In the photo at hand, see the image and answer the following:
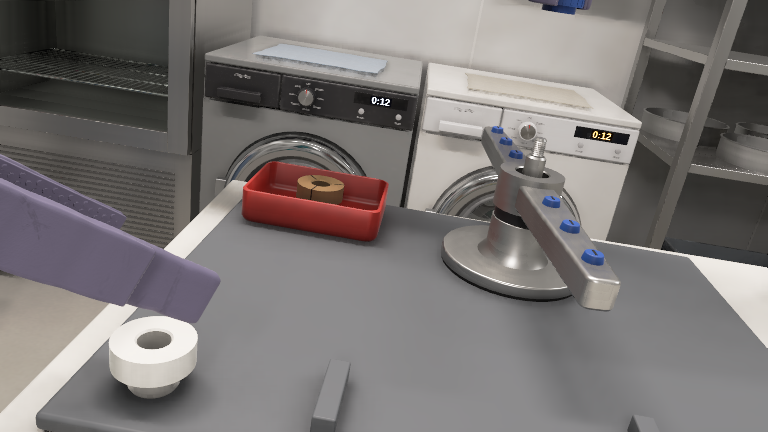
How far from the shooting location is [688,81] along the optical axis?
2.17 meters

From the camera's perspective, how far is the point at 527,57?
2.18 m

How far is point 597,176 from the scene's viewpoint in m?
1.73

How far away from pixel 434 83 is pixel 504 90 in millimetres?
209

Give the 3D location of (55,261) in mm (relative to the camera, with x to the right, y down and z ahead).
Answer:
(-110, 15, 203)

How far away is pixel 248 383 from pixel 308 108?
4.702 ft

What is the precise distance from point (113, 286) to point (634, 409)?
29.5 centimetres

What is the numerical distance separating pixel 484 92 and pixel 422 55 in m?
0.53

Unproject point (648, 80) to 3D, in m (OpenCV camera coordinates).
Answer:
(0.947, -0.485, 2.175)

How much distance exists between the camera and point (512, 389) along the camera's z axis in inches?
14.14

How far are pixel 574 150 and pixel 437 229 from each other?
4.103 feet

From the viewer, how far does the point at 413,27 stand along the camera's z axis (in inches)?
85.43

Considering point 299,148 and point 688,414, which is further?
point 299,148

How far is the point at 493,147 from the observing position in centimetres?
58.2

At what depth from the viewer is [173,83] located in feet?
5.54

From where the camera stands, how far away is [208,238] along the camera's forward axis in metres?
0.48

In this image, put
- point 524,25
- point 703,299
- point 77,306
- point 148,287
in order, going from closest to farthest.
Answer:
point 148,287
point 703,299
point 77,306
point 524,25

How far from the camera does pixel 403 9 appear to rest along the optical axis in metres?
2.15

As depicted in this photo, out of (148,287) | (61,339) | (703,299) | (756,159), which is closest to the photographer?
(148,287)

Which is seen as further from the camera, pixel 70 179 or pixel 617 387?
pixel 70 179

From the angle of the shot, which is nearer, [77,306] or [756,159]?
[756,159]

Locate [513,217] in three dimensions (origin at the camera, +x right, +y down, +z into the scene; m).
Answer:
(0.103, 0.001, 0.482)

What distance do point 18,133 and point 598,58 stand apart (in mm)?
1910
